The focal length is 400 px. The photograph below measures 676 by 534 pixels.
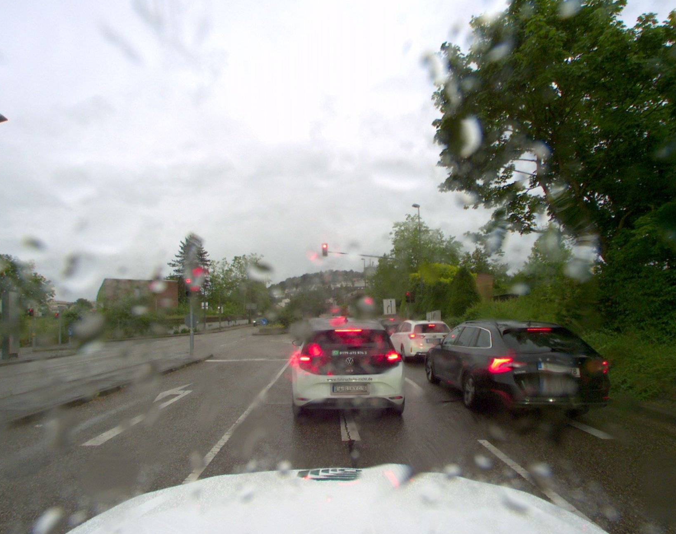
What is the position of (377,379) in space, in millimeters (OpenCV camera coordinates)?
(570, 1623, 5680)

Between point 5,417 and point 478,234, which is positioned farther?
point 478,234

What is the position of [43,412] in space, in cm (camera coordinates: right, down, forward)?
(-473, 230, 599)

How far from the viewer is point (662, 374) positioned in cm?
709

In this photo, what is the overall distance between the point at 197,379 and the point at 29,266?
269ft

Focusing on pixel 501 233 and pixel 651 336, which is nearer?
pixel 651 336

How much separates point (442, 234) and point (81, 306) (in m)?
45.7

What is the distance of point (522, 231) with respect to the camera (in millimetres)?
15816

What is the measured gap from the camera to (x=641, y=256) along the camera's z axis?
9600 mm

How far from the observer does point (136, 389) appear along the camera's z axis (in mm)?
8511

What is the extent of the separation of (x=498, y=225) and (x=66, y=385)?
587 inches

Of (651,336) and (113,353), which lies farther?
(113,353)

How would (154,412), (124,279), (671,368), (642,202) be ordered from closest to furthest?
(154,412)
(671,368)
(642,202)
(124,279)

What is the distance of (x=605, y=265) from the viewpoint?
35.8ft

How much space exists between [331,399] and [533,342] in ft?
9.58

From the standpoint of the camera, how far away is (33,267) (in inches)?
2885

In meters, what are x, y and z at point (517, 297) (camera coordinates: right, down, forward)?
(10.37, 1.81, 23.59)

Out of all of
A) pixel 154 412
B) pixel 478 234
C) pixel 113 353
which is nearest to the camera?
pixel 154 412

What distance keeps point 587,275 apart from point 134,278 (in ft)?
258

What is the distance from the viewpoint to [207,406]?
22.7ft

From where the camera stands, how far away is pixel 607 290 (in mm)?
10455

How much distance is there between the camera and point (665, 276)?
8866 mm

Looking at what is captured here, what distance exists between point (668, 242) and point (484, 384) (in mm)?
6548
